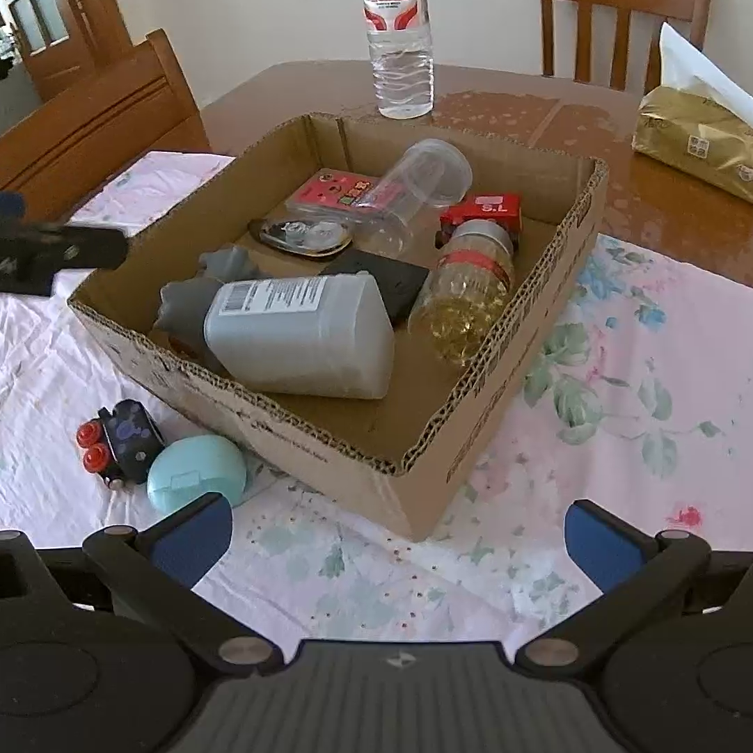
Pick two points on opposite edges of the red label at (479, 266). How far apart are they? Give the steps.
Physical size: about 3.4 cm
Edges: (444, 255), (507, 275)
Size in pixels = sqrt((507 - 444)^2 + (275 - 255)^2) = 66 px
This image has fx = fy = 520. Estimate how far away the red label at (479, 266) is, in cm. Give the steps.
Depth = focal length * physical size / size in pixels = 520 * 3.4 / 66 = 26.8 cm
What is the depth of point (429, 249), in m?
0.35
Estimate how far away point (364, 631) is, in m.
0.22
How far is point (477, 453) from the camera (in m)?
0.25
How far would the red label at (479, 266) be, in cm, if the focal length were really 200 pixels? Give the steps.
Depth = focal length * physical size / size in pixels = 200 * 3.4 / 66 = 10.3 cm
